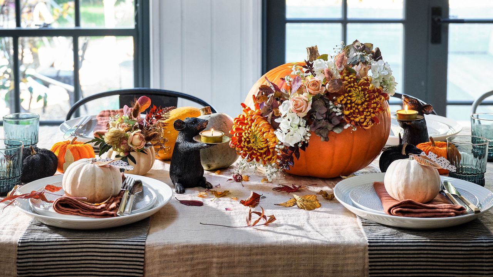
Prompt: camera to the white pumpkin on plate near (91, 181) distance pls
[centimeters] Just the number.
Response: 123.6

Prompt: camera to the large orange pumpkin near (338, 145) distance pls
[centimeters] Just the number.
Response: 147.0

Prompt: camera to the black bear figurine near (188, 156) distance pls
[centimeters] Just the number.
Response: 142.3

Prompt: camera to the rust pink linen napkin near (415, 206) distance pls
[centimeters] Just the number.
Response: 122.6

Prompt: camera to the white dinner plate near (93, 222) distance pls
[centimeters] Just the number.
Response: 117.9

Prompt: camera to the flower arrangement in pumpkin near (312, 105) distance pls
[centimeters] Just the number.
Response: 139.4

